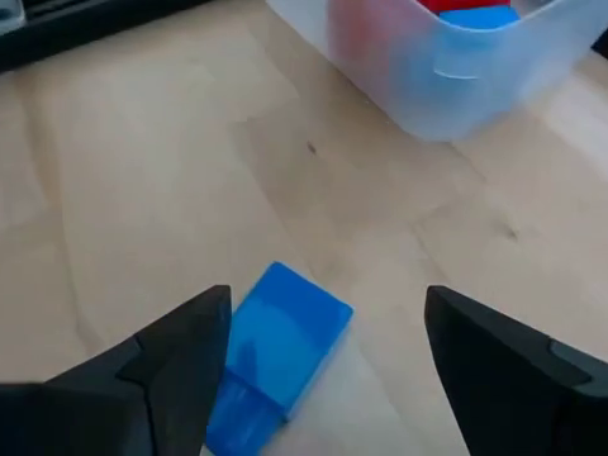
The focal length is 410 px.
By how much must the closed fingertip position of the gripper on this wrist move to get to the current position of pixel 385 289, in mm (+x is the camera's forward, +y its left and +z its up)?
(58, -26, -6)

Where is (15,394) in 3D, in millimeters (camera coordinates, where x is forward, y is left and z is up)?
(35, 25, -15)

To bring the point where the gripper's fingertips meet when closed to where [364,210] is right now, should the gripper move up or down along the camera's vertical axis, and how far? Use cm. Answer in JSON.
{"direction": "up", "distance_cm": 2.7}

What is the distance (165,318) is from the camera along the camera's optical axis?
0.083m

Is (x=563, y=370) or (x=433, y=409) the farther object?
(x=433, y=409)

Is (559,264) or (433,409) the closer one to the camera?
(433,409)

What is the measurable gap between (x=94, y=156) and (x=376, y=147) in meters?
0.144

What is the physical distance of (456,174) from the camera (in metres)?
0.195

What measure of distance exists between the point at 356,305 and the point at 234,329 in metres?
0.055

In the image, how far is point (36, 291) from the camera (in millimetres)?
169

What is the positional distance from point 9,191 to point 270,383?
0.168 m

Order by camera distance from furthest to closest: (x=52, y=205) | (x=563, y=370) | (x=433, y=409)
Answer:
(x=52, y=205), (x=433, y=409), (x=563, y=370)

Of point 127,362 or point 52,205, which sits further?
point 52,205

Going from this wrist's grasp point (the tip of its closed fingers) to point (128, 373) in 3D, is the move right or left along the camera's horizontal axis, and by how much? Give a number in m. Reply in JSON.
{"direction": "left", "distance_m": 0.033}

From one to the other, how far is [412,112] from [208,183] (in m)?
0.102

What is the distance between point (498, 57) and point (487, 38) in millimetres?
16

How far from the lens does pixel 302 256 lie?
0.575 feet

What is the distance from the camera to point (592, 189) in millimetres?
189

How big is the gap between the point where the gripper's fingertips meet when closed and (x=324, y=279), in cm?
6.0

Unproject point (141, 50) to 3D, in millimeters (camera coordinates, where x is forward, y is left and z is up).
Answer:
(251, 101, 111)

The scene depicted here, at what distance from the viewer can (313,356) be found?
0.417 feet

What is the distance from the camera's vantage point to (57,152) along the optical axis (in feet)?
0.685

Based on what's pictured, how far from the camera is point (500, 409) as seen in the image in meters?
0.075

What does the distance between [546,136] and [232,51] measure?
0.179 metres

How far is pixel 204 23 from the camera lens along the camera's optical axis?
0.263 metres

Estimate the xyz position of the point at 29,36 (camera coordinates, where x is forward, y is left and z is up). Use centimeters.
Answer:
(23.6, 16.2, 11.4)

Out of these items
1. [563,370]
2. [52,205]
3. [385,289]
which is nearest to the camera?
[563,370]
